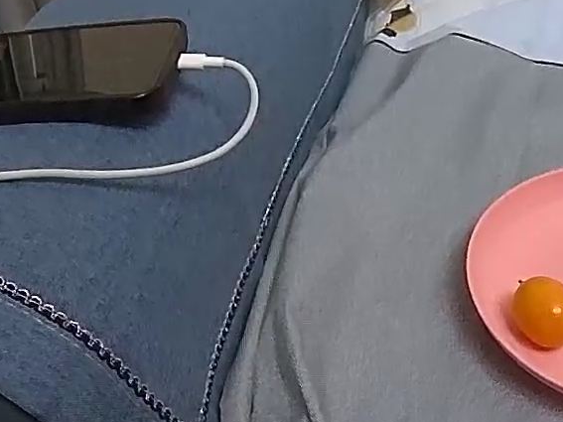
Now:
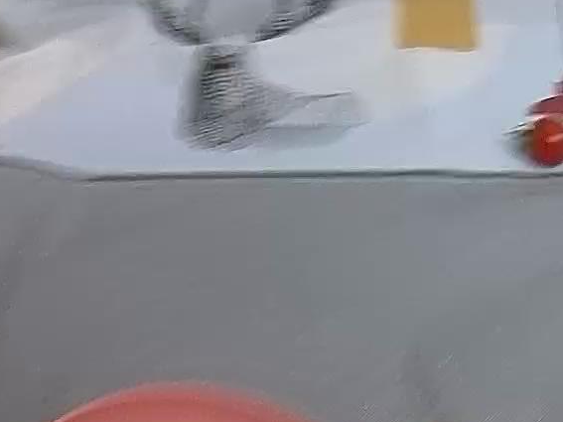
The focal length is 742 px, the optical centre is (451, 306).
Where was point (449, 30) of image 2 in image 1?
out of view
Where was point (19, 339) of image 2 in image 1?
[496, 140]
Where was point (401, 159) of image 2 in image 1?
out of view
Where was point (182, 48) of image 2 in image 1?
out of view
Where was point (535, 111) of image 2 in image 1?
out of view
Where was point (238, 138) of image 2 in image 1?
out of view
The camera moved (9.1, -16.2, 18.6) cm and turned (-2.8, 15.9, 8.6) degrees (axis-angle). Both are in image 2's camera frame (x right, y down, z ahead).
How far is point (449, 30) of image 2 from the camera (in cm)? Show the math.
In image 1: out of view, so can't triangulate
Depth ≈ 53.1 cm
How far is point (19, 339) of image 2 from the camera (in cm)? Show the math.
In image 1: (496, 140)
Lens distortion: too large to triangulate
Depth ≈ 34.4 cm
